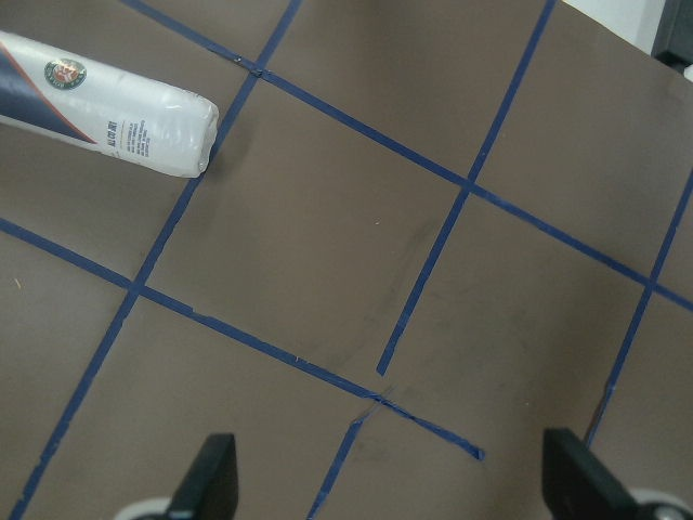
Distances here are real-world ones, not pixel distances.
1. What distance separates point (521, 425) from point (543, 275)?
0.157 m
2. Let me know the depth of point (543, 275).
0.531 m
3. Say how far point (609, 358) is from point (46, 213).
0.580 m
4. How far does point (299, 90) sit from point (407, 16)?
0.139 m
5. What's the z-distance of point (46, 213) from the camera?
0.454 m
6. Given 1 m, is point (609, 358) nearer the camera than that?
yes
